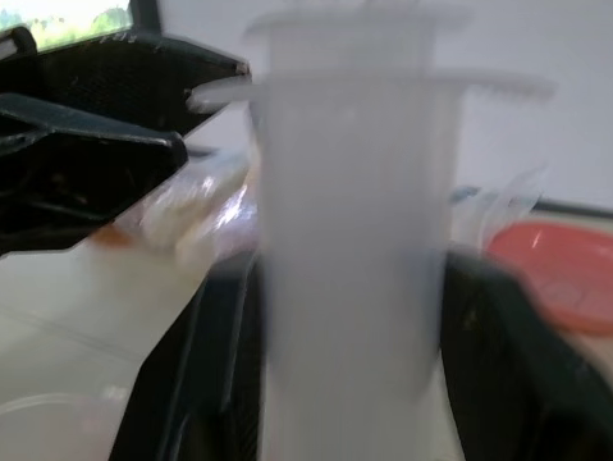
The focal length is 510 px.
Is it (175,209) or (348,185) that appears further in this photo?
(175,209)

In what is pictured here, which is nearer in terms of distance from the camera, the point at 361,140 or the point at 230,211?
the point at 361,140

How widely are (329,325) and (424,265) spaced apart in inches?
0.74

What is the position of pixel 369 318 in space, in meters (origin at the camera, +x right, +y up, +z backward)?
(0.010, -0.015, -0.087)

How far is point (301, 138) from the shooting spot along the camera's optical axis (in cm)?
8.1

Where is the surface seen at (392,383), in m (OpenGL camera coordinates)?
(0.015, -0.027, -0.090)

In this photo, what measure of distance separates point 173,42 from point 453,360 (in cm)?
9.4

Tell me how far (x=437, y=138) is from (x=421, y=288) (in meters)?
0.025

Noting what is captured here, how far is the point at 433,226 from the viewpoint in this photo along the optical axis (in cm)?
8.7

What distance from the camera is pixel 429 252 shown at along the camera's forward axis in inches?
3.39

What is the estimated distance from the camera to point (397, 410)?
92mm

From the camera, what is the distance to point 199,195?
0.498 metres

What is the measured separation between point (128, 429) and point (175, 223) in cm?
42.0

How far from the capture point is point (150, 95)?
0.120m

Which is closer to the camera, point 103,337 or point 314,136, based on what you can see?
point 314,136

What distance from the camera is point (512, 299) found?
0.244 ft

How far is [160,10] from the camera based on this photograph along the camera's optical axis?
0.786 metres

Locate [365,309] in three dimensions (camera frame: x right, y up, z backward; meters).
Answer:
(0.010, -0.013, -0.087)

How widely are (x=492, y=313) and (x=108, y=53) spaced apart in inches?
3.92

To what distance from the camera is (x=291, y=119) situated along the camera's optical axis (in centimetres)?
8.1
